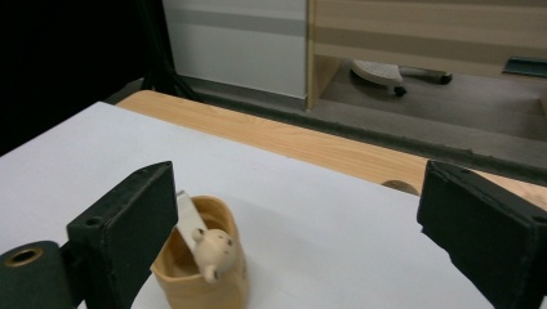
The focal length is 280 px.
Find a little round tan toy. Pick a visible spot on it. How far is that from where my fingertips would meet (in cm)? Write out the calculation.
Where the fingertips would meet: pixel (295, 170), depth ≈ 11.2 cm
Little round tan toy: pixel (216, 252), depth ≈ 17.6 cm
Forward = object depth − fingertip depth = 17.6 − 11.2 = 6.4 cm
Right of the fingertips ≈ -4.5 cm
Down from the fingertips ≈ 5.6 cm
Straight-line distance = √(forward² + right² + down²) = √(6.4² + (-4.5)² + 5.6²) = 9.6 cm
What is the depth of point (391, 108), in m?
1.54
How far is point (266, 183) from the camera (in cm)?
35.5
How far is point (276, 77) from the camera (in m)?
1.52
